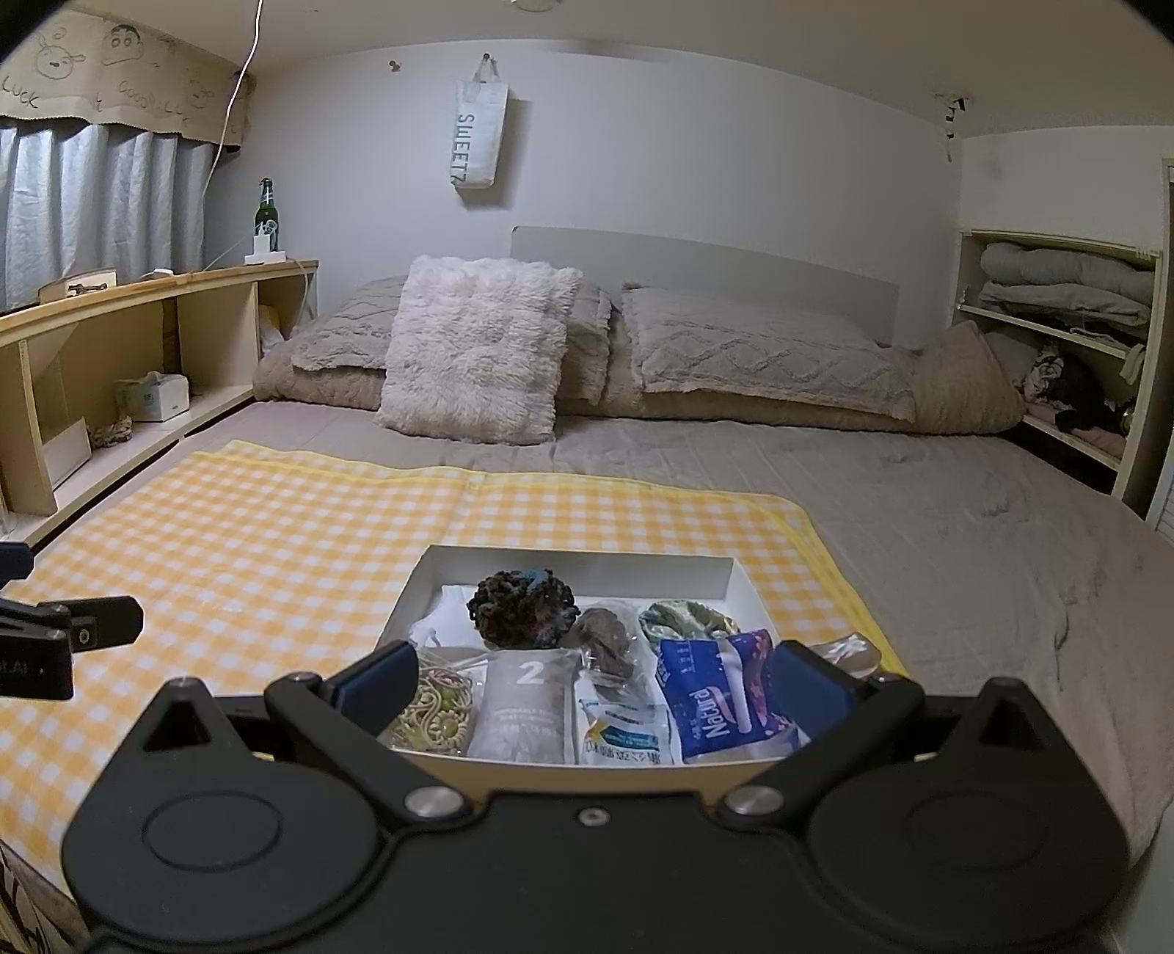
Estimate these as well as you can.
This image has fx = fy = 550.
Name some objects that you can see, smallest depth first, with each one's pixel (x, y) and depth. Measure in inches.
1. blue tissue pack: [713, 690], 13.6 in
2. beige cord bundle: [439, 718], 13.9 in
3. yellow checkered cloth: [248, 566], 21.1 in
4. fluffy white pillow: [476, 351], 37.7 in
5. beige pillow: [275, 377], 41.0 in
6. white tote bag: [481, 103], 42.0 in
7. beige pillow: [584, 371], 44.1 in
8. beige pillow: [682, 342], 45.1 in
9. green glass bottle: [266, 217], 45.5 in
10. beige pillow: [960, 386], 47.0 in

